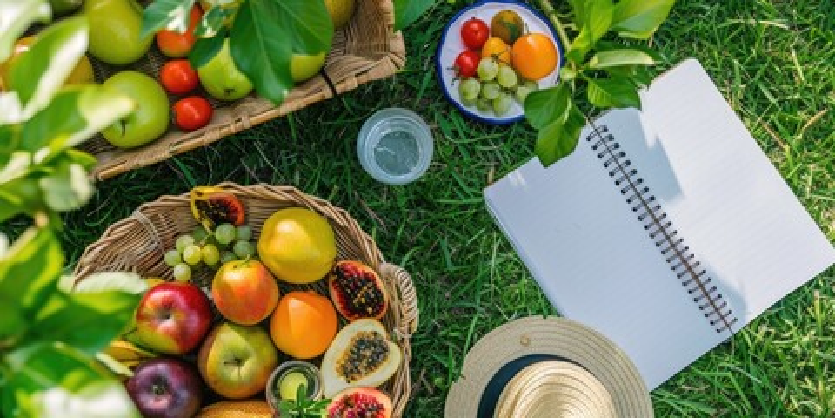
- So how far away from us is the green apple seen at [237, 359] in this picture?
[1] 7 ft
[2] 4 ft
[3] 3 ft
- [2]
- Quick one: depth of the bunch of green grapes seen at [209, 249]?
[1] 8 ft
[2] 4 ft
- [2]
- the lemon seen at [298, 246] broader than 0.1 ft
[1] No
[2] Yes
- [2]
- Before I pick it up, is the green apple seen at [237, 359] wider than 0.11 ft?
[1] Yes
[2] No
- [1]
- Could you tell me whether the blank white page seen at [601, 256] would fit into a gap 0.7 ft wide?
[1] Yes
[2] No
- [1]
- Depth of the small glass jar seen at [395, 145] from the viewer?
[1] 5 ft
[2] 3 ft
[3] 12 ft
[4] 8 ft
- [1]
